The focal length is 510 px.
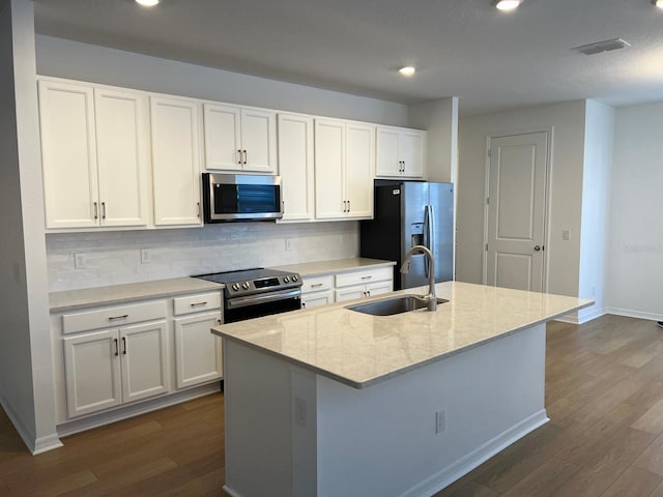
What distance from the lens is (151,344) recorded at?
11.3 feet

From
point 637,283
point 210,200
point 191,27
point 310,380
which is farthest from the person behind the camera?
point 637,283

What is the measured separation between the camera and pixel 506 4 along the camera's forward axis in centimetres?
280

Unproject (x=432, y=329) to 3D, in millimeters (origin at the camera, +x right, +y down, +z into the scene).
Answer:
(483, 389, 2414)

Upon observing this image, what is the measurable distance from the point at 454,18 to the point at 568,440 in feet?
8.75

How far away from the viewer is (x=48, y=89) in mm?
3082

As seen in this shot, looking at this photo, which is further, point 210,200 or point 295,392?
point 210,200

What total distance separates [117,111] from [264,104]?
4.87 feet

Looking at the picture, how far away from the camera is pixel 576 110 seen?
566 cm

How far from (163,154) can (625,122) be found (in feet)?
17.7

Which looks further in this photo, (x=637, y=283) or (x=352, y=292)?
(x=637, y=283)

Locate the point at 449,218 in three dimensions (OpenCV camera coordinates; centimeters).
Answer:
(123, -31, 529)

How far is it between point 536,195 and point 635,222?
1.25 meters

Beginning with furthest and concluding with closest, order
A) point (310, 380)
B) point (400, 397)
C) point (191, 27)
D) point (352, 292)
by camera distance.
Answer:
point (352, 292) → point (191, 27) → point (400, 397) → point (310, 380)

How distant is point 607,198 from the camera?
6219 mm

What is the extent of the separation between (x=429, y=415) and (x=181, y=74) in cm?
318

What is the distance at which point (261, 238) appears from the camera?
4.65 meters

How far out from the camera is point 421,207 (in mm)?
4996

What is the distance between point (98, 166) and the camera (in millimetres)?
3348

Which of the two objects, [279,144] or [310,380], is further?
[279,144]

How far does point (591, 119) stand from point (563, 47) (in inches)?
95.4

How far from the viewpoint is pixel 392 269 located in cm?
501

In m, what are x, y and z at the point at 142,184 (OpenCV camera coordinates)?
(-1.33, -0.45, 3.57)
